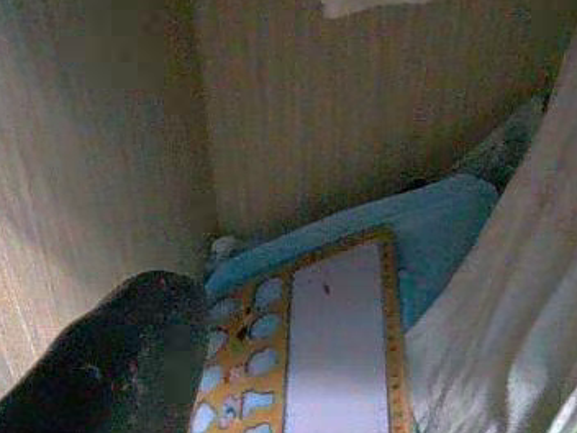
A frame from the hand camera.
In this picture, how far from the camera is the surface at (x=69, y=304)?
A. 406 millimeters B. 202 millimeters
A
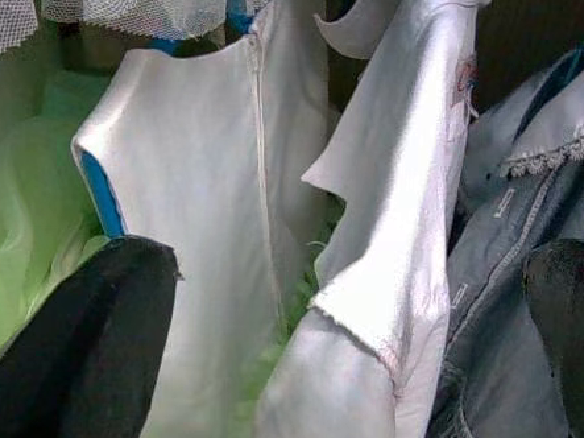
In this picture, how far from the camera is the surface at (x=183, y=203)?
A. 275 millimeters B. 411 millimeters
A
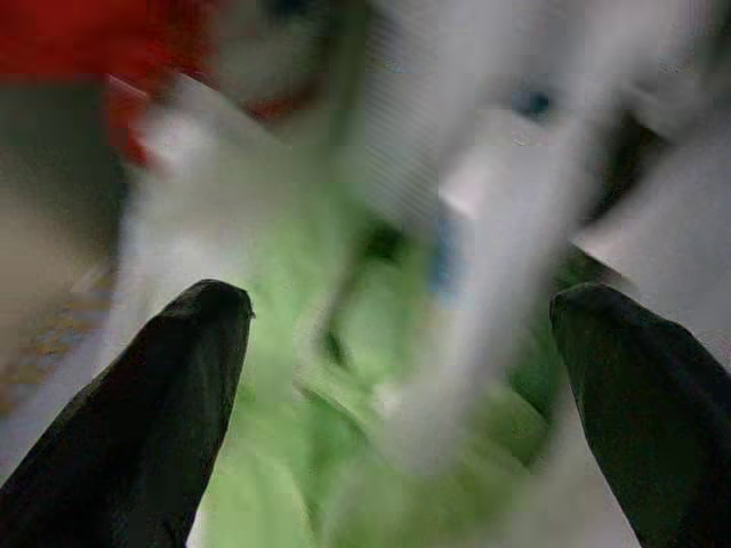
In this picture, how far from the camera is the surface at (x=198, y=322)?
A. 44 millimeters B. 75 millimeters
B
